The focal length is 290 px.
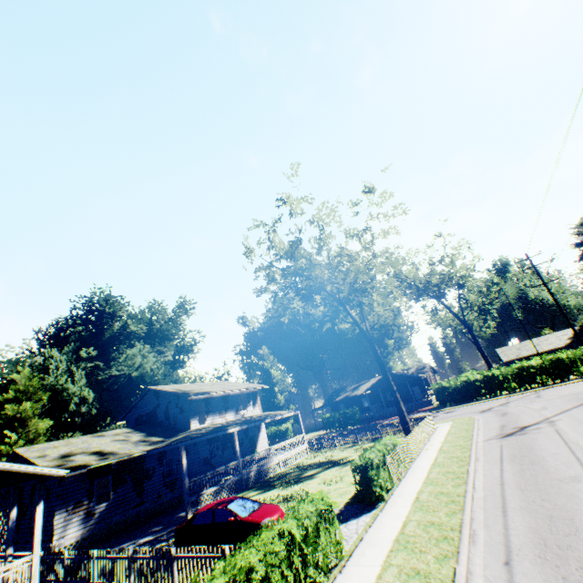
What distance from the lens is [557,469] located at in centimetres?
1110

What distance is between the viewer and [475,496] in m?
10.7

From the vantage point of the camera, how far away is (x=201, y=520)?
1232cm

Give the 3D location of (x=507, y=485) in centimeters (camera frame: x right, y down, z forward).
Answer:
(814, 728, 1096)

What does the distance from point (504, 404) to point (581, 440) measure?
17.4 meters

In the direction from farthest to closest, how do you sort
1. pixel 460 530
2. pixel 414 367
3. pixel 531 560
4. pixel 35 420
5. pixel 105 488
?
pixel 414 367
pixel 35 420
pixel 105 488
pixel 460 530
pixel 531 560

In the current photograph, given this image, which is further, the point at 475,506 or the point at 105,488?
the point at 105,488

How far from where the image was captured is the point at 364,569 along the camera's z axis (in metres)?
7.93

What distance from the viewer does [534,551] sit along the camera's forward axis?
702 centimetres

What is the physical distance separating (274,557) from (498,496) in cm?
840

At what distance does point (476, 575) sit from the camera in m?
6.77

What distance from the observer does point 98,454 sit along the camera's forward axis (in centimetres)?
1983

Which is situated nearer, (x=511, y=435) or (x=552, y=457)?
(x=552, y=457)

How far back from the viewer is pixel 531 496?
962 centimetres

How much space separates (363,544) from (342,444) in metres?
22.3

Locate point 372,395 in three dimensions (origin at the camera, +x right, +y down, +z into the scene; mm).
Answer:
(15608, 20194, 56438)

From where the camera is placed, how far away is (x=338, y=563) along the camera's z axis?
8.63 metres

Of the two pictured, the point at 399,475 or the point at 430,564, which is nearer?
the point at 430,564

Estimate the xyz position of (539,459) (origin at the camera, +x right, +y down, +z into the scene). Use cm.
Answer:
(1069, 724, 1255)

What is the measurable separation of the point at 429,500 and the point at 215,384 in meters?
26.7

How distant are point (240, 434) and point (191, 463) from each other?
21.0ft

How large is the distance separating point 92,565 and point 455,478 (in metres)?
15.6

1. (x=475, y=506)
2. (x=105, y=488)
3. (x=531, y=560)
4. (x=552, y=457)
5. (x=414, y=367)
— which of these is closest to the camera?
(x=531, y=560)
